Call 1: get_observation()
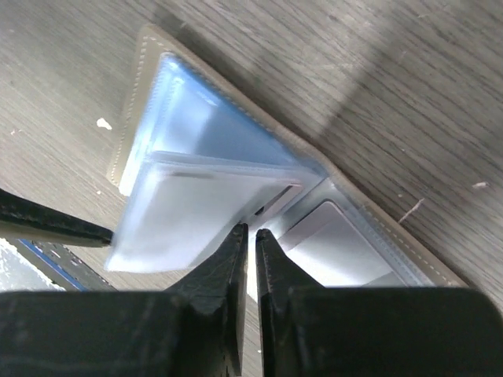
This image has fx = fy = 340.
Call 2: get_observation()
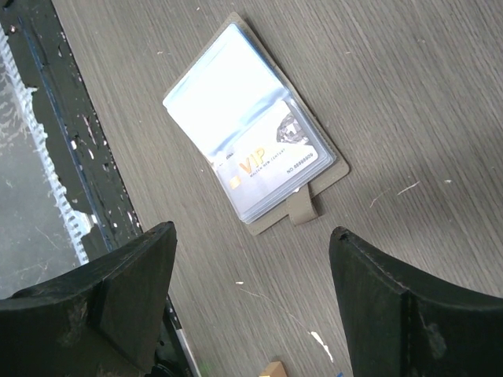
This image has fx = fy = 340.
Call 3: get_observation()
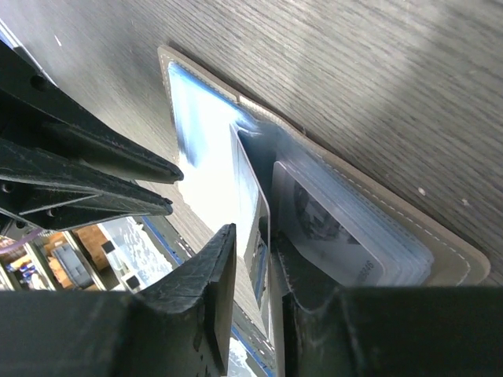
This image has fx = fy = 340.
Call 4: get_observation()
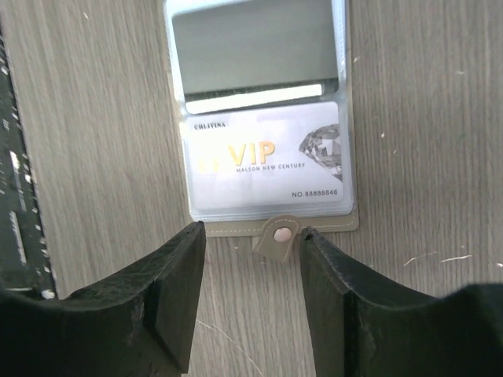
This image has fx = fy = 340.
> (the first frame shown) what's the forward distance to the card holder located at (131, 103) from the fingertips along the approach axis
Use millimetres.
50
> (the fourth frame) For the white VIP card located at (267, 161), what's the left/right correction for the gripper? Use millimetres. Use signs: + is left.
-9
